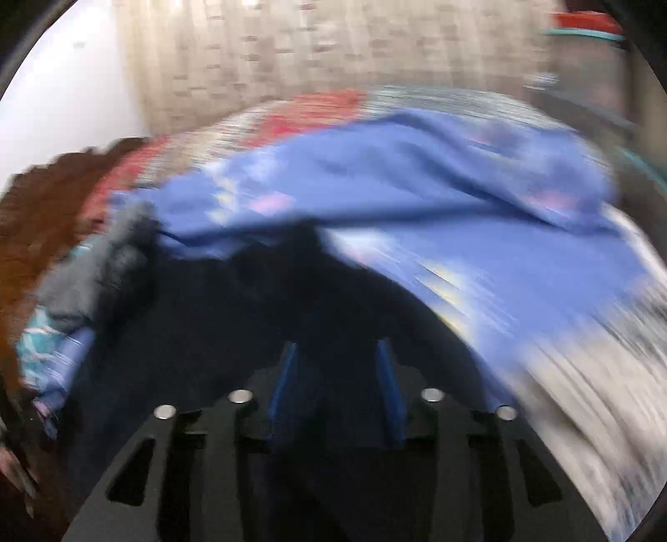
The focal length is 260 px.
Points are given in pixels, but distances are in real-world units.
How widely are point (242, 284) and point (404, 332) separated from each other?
0.424 feet

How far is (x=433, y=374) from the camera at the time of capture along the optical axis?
10.9cm

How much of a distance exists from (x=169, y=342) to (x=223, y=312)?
0.175 ft

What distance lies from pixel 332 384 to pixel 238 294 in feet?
0.348

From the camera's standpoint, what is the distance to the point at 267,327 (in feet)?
0.515

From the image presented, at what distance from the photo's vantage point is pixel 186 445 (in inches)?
1.92

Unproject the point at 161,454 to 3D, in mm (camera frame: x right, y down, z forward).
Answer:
(-39, 39, 38)

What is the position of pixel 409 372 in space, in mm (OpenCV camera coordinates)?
(25, 30, 81)

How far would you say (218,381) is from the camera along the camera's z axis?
0.437ft

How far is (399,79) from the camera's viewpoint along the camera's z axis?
77.5 cm

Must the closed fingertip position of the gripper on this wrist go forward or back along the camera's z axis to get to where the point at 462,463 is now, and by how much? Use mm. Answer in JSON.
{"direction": "back", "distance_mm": 88}

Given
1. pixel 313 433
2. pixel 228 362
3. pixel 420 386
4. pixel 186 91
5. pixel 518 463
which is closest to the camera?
pixel 518 463

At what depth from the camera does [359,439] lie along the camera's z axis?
9.4cm

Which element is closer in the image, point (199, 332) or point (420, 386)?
point (420, 386)

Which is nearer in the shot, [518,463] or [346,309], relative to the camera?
[518,463]

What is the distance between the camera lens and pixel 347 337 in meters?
0.137

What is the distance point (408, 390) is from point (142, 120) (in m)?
1.818

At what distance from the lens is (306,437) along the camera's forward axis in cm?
9.8

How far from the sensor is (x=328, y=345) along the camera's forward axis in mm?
136

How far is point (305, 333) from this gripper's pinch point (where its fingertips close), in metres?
0.025

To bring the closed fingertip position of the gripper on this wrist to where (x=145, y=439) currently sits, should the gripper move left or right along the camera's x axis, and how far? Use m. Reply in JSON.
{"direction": "left", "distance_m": 0.049}

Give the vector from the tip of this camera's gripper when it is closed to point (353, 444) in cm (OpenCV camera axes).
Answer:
(0.7, 3.1, -3.7)

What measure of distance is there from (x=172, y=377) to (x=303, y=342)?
99 mm

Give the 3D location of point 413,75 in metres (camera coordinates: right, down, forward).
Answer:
(0.324, -0.853, 0.752)

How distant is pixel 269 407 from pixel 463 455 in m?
0.054

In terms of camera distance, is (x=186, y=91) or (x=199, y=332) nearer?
(x=199, y=332)

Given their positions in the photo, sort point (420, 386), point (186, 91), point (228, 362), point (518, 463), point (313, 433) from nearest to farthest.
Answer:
1. point (518, 463)
2. point (420, 386)
3. point (313, 433)
4. point (228, 362)
5. point (186, 91)
